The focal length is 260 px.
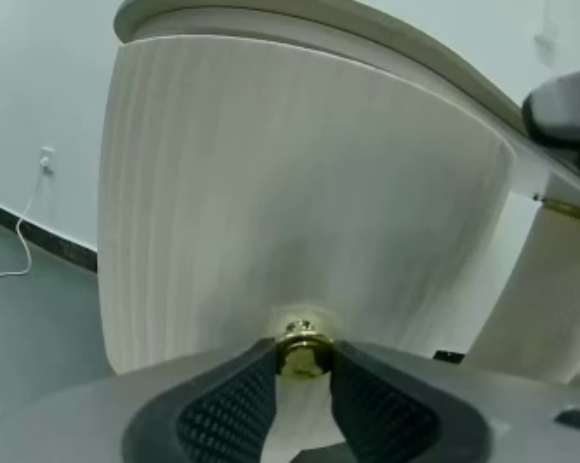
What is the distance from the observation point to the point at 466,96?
163mm

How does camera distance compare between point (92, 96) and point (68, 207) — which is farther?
point (68, 207)

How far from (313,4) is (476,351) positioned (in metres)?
0.81

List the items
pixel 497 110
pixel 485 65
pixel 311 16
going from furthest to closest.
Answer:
pixel 485 65
pixel 497 110
pixel 311 16

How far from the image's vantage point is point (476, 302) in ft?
2.71

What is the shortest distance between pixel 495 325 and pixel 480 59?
2.641ft

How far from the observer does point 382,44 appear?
5.39 inches

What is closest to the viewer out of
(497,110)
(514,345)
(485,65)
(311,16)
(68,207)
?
(311,16)

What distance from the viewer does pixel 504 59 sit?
606 millimetres

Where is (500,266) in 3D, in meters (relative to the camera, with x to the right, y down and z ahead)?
(0.748, 0.135, 0.774)

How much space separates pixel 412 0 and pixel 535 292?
35.13 inches

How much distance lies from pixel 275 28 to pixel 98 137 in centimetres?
102.7

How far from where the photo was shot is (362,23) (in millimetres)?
125

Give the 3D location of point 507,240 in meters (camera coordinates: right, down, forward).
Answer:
(0.754, 0.041, 0.746)

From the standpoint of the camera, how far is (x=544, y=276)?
16.59 inches

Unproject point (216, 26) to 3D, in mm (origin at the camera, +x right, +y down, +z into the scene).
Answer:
(-51, -136, 143)

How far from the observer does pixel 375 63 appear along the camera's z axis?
0.475 ft

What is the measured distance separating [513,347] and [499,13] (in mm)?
1037

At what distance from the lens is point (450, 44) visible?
2.037ft

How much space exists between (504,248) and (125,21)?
1.10 meters

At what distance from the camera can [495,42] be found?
59.3 centimetres

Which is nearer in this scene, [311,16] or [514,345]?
[311,16]
